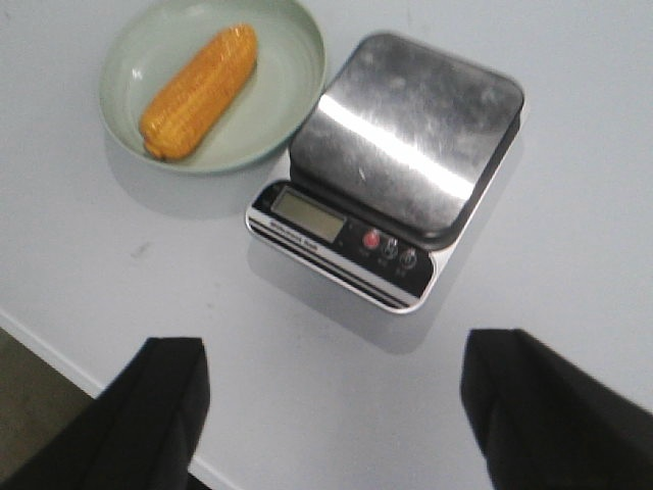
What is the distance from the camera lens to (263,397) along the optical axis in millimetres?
337

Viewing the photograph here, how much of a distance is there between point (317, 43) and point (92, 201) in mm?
233

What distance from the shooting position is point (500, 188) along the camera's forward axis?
38.6 cm

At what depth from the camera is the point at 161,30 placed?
1.557 feet

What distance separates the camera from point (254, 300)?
1.207 feet

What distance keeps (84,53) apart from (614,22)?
19.42 inches

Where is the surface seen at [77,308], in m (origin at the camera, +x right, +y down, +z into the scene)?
(-0.185, 0.057, 0.380)

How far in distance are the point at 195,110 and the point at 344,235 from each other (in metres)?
0.16

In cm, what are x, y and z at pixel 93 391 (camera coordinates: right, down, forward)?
(-16.0, 11.0, 35.3)

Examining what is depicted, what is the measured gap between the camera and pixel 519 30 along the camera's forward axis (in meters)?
0.45

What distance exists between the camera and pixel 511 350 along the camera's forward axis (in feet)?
0.33

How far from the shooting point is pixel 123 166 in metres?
0.43

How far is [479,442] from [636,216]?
332mm

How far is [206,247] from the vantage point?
0.39m

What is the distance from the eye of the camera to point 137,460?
7.7 centimetres

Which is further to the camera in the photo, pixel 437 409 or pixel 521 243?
pixel 521 243

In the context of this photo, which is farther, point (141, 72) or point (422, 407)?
point (141, 72)

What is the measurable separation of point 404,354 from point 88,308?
23.6 cm

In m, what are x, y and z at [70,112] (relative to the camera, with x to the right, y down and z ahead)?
(-0.232, -0.111, 0.466)

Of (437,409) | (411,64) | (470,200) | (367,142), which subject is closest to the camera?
(437,409)

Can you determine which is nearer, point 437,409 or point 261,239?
point 437,409

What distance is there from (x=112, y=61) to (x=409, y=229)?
1.008 ft

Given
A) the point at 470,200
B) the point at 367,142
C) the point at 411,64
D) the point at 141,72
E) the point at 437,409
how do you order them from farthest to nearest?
the point at 141,72, the point at 411,64, the point at 367,142, the point at 470,200, the point at 437,409
